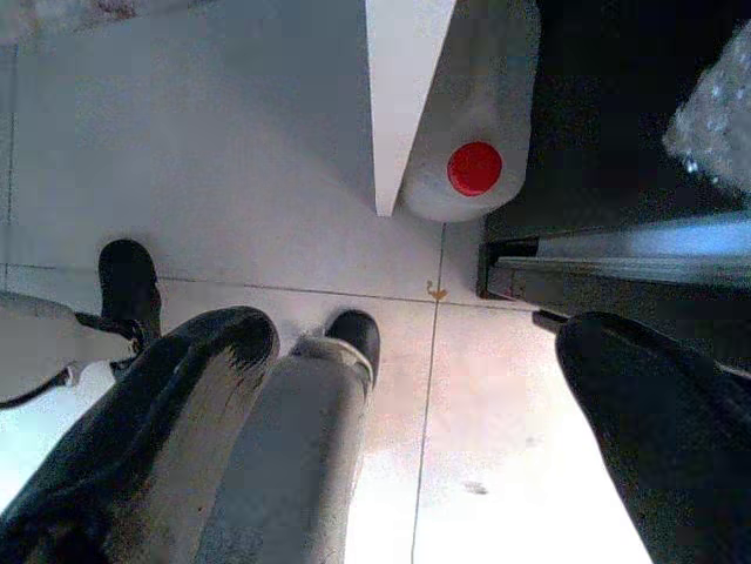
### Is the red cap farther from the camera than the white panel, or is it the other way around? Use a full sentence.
Of the pair the red cap and the white panel, the one farther out is the red cap.

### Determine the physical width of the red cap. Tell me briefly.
The red cap has a width of 48 mm.

